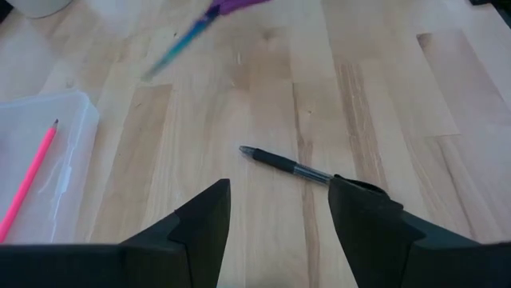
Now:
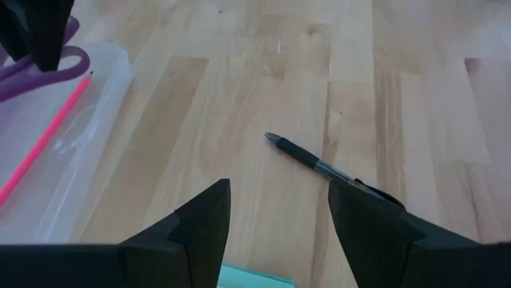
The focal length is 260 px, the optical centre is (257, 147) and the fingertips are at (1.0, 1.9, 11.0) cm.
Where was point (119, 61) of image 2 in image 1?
[82, 105]
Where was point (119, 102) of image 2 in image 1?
[90, 146]
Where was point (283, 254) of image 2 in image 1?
[278, 264]
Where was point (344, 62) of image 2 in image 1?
[304, 61]
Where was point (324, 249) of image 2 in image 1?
[318, 252]
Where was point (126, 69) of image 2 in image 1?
[91, 111]
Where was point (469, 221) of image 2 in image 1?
[450, 193]
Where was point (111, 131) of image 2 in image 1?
[87, 176]
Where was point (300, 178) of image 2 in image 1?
[281, 185]
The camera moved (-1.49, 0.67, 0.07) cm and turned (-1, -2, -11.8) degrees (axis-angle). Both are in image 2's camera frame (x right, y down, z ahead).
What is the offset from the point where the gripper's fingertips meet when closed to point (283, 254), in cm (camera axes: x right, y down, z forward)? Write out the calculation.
Match in image 1: (278, 264)
Lens distortion: small
Without the rotation = (278, 264) rotated by (1, 2, 11.8) degrees = (263, 262)
Shift in x = 263 - 283 = -20 px
Pixels from centre = 263 - 257 = 6 px
Depth = (focal length * move right - pixels from centre * move ahead) / shift = (260 * (-1.49) - 6 * 0.07) / (-20) = (-387.4 - 0.42) / (-20) = -387.82 / (-20) = 19.4 cm
Right of the camera = (x - centre x) * depth / focal length = (283 - 257) * 19.4 / 260 = 1.9 cm
Down from the camera = (y - centre y) * depth / focal length = (254 - 147) * 19.4 / 260 = 8.0 cm
From the fingertips = (right, down, depth) - fingertips = (1.9, 8.0, 19.4) - (1.0, 1.9, 11.0) = (0.9, 6.1, 8.4) cm
Is that point where the fingertips would close? no
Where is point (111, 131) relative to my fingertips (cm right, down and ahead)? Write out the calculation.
Match in image 1: (87, 176)
Lens distortion: small, but the parallax is too slight for a reliable depth
Depth by eye ~ 26.1 cm
Right of the camera = (x - centre x) * depth / focal length = (111 - 257) * 26.1 / 260 = -14.7 cm
Down from the camera = (y - centre y) * depth / focal length = (131 - 147) * 26.1 / 260 = -1.6 cm
From the fingertips = (right, down, depth) - fingertips = (-14.7, -1.6, 26.1) - (1.0, 1.9, 11.0) = (-15.7, -3.5, 15.1) cm
Is that point where the fingertips would close? no
